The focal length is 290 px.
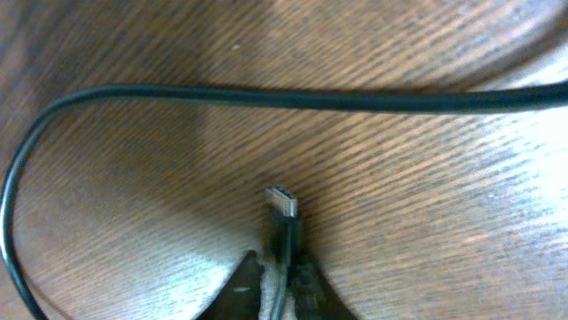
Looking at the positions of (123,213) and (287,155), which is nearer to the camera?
(287,155)

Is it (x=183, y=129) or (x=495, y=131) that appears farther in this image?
(x=183, y=129)

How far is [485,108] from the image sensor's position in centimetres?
5.9

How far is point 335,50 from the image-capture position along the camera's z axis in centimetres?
6.4

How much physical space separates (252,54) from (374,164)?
4.1 cm

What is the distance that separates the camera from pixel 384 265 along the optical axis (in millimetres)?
82

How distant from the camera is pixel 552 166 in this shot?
2.38 inches

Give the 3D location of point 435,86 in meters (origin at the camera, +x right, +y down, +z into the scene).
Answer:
(0.033, -0.016, 0.061)

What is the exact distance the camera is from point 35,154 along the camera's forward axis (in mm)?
108

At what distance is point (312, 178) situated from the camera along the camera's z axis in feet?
0.256

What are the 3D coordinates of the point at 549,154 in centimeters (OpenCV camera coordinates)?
(5.6, -0.1, 6.0)

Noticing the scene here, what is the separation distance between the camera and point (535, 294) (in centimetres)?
7.2

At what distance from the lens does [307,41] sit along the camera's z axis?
65 mm

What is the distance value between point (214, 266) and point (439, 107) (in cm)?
8.7

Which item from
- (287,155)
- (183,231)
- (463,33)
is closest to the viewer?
(463,33)

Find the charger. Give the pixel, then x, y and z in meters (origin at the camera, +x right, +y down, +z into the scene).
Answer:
(267, 95), at (-0.004, -0.016, 0.072)

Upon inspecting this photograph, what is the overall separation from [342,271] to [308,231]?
0.017 m

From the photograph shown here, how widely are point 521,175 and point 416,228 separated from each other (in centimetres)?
2.6
